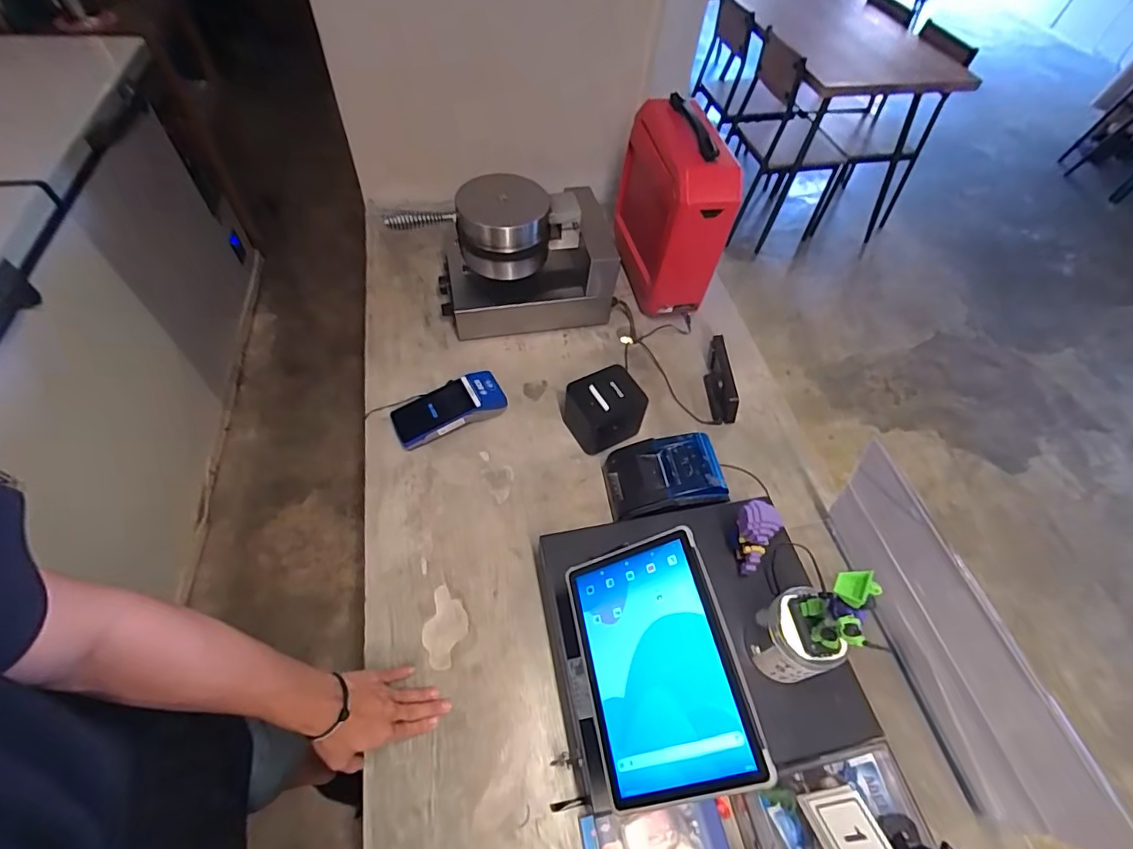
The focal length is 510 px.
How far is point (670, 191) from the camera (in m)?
0.978
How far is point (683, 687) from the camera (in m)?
0.525
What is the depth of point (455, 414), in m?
0.906
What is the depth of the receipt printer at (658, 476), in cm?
84.3
